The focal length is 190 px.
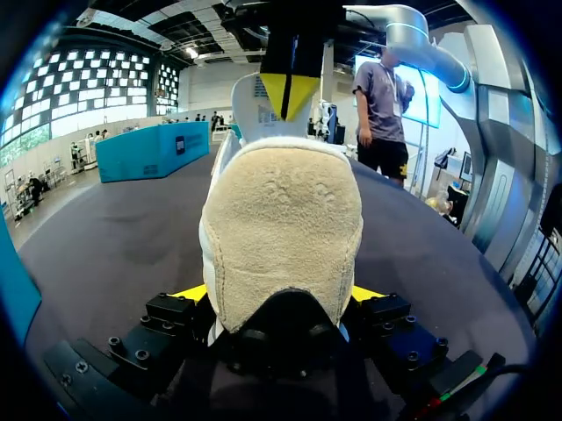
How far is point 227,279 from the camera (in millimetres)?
69

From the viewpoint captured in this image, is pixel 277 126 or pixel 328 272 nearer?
pixel 328 272

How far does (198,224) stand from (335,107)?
166.50 inches

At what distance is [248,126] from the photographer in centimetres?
13.8

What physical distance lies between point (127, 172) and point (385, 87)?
1.361m

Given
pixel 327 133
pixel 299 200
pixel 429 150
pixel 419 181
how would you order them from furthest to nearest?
pixel 327 133, pixel 419 181, pixel 429 150, pixel 299 200

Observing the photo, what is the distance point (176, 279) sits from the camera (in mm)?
143

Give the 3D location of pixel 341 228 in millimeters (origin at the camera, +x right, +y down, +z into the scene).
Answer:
(24, 5, 70)

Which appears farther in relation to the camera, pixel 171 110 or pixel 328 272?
pixel 171 110

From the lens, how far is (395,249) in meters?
0.195

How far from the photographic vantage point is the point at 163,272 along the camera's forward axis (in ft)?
0.482

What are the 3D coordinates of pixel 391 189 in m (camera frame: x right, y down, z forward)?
(0.284, -0.063, 0.409)

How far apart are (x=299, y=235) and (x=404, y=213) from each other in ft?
1.037

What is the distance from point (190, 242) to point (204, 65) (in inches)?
295.11

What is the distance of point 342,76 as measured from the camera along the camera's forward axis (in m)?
4.548

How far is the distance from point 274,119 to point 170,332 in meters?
0.149

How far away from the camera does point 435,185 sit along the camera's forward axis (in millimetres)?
2179

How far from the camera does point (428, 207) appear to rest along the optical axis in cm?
32.9

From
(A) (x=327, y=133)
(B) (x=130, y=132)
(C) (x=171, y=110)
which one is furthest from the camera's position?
(C) (x=171, y=110)

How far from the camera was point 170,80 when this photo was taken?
15.195 feet

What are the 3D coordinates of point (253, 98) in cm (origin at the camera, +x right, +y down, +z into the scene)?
(-2.1, -9.2, 12.6)

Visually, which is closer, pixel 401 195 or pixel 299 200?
pixel 299 200

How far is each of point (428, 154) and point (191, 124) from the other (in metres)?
3.354
